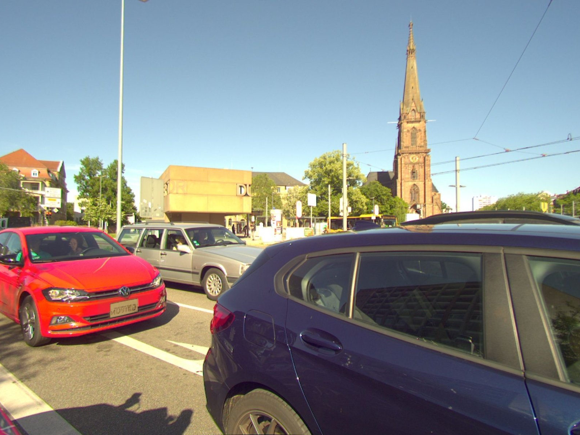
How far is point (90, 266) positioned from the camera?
4542mm

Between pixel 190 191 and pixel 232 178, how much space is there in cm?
500

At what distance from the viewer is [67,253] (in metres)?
5.81

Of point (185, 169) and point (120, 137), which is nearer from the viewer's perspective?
point (120, 137)

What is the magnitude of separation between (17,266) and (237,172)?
3601 centimetres

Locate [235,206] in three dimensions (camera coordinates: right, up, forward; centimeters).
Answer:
(-614, 119, 3985)

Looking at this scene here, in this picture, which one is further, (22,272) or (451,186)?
(451,186)

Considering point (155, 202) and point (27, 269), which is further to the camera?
point (155, 202)

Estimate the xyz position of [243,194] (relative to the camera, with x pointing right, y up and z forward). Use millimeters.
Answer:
(-5209, 2561, 40383)

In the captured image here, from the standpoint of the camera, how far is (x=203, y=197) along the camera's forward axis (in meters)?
38.3

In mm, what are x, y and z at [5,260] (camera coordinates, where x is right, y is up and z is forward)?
(-3794, -560, 4575)

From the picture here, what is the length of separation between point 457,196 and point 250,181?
20828mm

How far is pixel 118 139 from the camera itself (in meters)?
15.8

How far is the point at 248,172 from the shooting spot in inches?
1602

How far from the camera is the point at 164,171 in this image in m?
39.7

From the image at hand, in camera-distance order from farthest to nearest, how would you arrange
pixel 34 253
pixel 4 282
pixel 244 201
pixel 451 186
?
pixel 244 201
pixel 451 186
pixel 34 253
pixel 4 282

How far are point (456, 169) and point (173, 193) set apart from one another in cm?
2661

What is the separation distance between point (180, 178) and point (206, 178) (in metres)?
2.74

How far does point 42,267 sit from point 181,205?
33913 mm

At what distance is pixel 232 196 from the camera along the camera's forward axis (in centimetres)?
3975

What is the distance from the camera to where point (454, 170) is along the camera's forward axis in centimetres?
3115

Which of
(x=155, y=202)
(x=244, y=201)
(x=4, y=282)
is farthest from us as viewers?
(x=244, y=201)

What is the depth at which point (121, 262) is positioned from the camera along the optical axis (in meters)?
4.97
